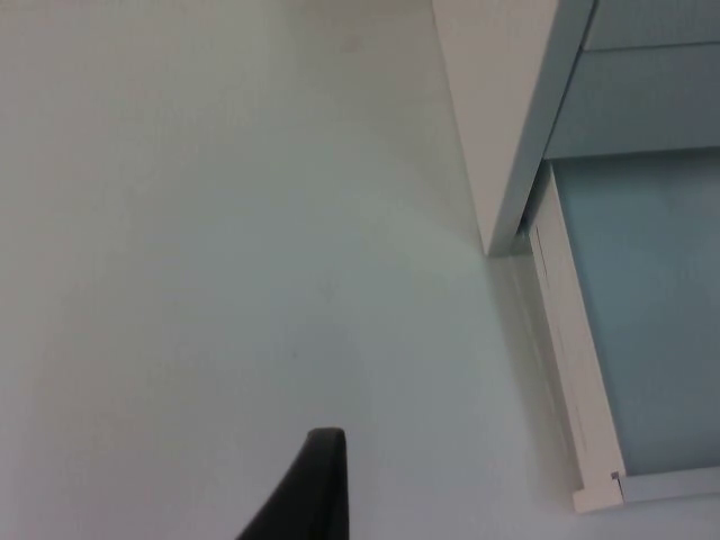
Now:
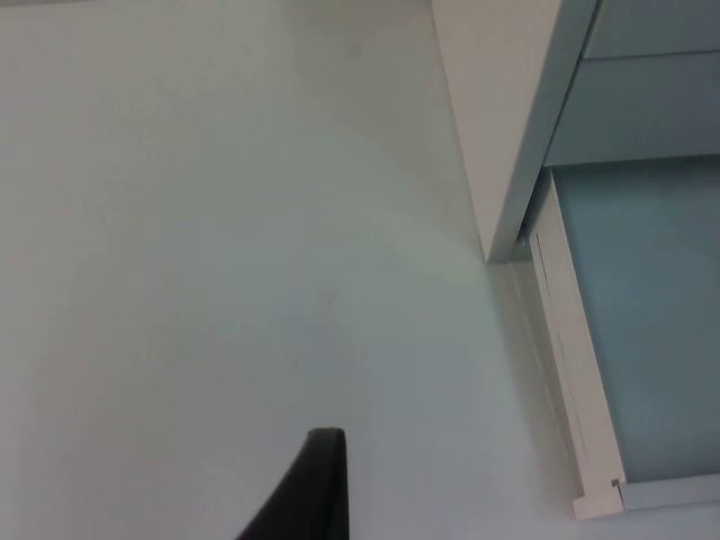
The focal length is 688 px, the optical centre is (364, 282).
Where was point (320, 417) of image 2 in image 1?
[319, 417]
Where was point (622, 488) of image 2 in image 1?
[622, 481]
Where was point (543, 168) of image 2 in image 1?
[544, 161]
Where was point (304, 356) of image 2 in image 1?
[304, 350]
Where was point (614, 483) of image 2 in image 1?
[614, 475]
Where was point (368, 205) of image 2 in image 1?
[368, 199]
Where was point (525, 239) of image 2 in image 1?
[525, 233]
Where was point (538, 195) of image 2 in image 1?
[538, 188]
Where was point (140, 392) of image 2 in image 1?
[139, 386]
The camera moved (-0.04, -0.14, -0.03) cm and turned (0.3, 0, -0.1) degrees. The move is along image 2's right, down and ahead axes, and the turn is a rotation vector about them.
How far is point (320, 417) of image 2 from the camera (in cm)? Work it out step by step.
Match in image 1: (319, 417)
Lens distortion: small
Corrected for the turn = (319, 417) rotated by (-0.3, 0, 0.1) degrees = (319, 421)
Shift in y = 421 − 417 = 4 px, too small to triangulate
Depth ≈ 40.5 cm
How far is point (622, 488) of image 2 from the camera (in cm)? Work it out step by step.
Match in image 1: (622, 481)
Lens distortion: small
Corrected for the turn = (622, 481) rotated by (-0.3, 0, 0.1) degrees = (622, 485)
Shift in y = 485 − 488 = -3 px, too small to triangulate
Depth ≈ 32.5 cm
